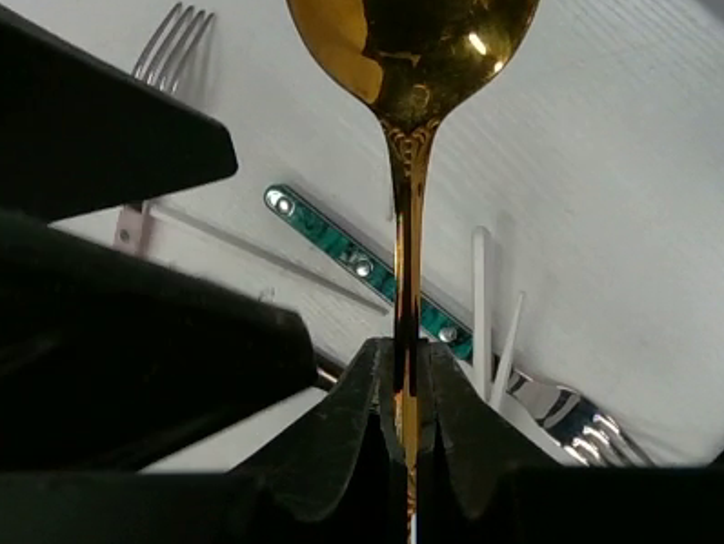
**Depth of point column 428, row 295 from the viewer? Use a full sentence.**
Point column 428, row 295 appears at a camera distance of 31.2 cm.

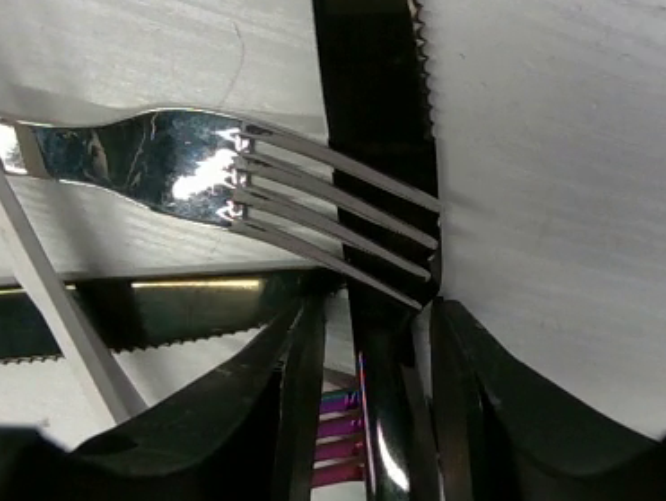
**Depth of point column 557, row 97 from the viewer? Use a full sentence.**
Point column 557, row 97 appears at a camera distance of 12.7 cm.

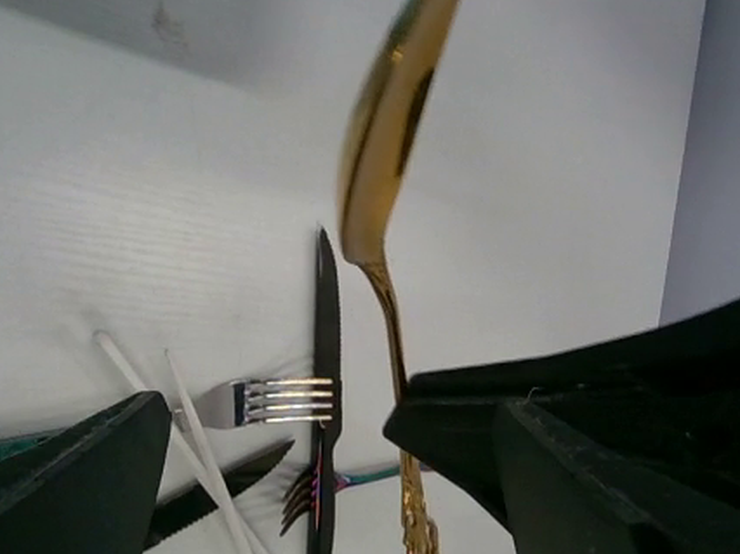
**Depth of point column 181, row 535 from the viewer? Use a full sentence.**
Point column 181, row 535 appears at a camera distance of 31.8 cm.

